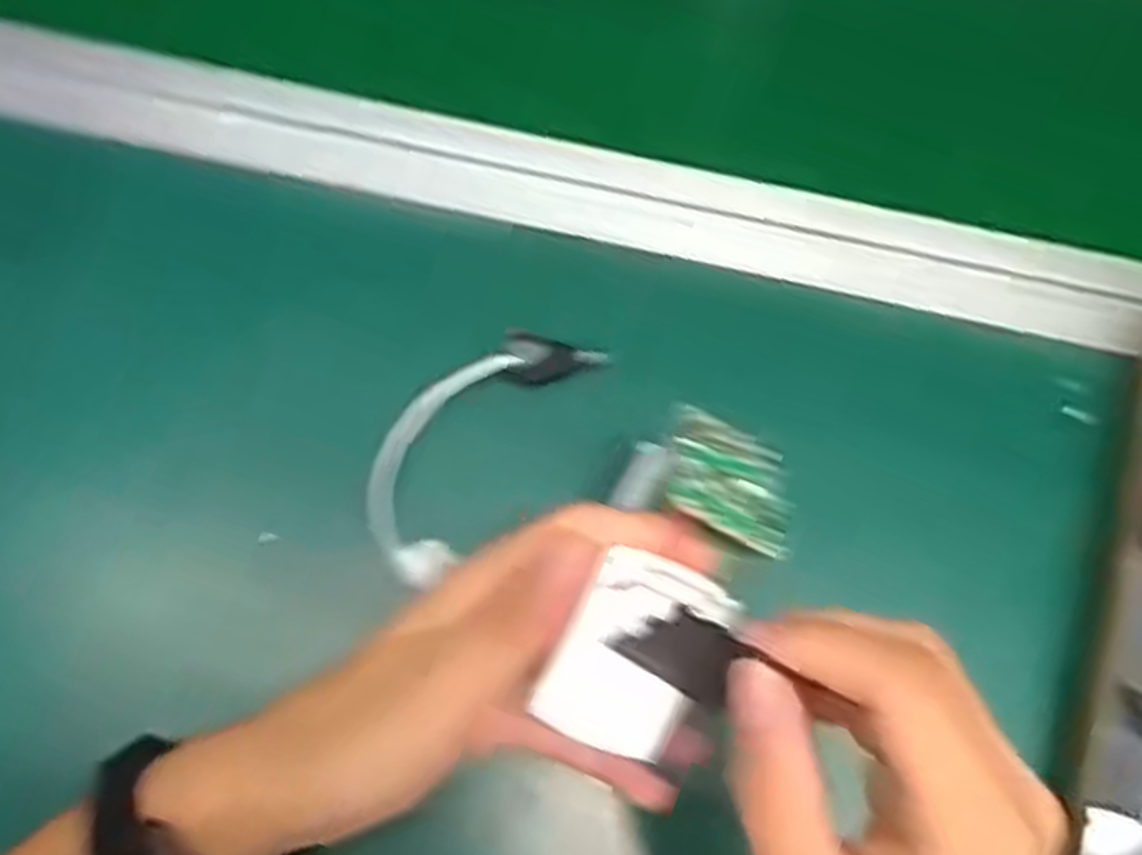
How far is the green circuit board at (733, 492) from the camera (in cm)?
33.6
